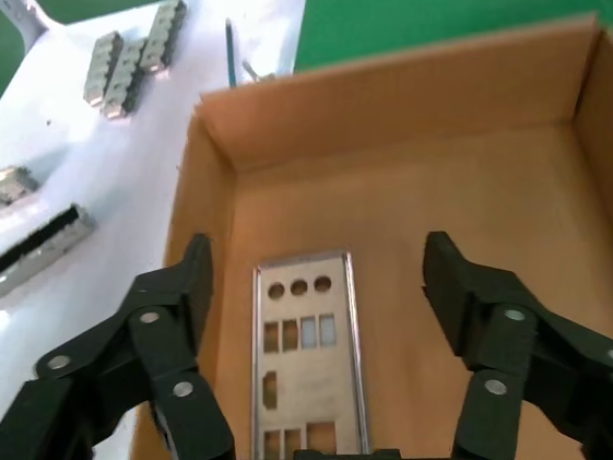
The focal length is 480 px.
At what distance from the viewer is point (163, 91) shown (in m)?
0.522

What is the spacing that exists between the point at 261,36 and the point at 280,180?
1.023ft

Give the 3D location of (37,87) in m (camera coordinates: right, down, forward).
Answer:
(-0.357, -0.189, 0.611)

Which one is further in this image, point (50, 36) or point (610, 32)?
point (50, 36)

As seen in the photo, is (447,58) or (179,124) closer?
(447,58)

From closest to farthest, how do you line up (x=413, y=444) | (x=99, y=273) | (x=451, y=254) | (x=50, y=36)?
(x=451, y=254)
(x=413, y=444)
(x=99, y=273)
(x=50, y=36)

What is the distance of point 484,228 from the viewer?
217mm

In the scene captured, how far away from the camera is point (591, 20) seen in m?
0.193

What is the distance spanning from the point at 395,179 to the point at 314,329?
0.286 feet

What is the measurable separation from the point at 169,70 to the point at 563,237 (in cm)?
46.3

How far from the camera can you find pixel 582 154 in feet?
0.726

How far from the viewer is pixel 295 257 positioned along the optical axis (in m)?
0.235

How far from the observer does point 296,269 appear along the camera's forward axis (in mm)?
228

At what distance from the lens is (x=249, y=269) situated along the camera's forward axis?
0.241 meters

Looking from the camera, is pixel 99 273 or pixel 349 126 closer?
pixel 349 126

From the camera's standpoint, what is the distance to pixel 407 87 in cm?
22.1

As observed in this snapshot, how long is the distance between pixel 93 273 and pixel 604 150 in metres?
0.393

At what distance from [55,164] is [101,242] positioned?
0.147 metres

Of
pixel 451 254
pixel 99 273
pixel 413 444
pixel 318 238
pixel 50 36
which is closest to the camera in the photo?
pixel 451 254

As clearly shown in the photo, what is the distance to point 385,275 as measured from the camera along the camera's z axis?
220mm

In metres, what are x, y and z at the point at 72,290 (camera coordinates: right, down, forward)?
(-0.212, 0.054, 0.419)

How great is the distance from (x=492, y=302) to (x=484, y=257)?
0.310ft

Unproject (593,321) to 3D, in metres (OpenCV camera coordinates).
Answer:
(0.111, 0.036, 0.188)
